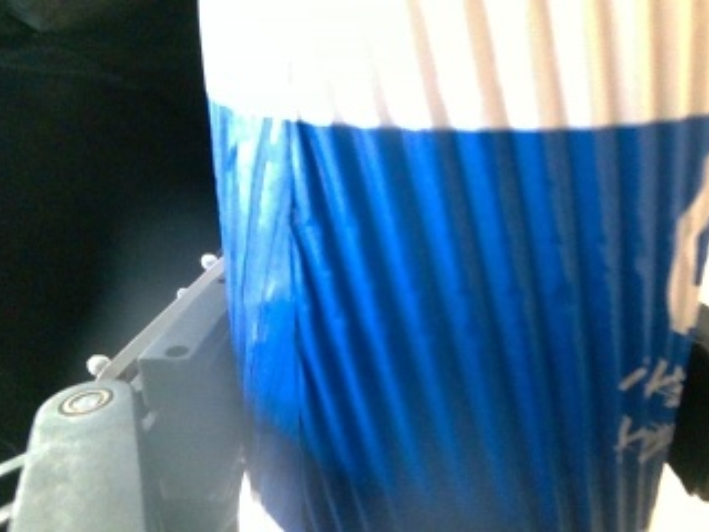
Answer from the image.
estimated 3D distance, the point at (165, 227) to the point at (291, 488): 124.5 cm
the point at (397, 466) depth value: 5.8 cm
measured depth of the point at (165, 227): 121.8 cm
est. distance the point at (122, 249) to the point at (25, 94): 38.8 cm
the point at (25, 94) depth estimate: 111.0 cm
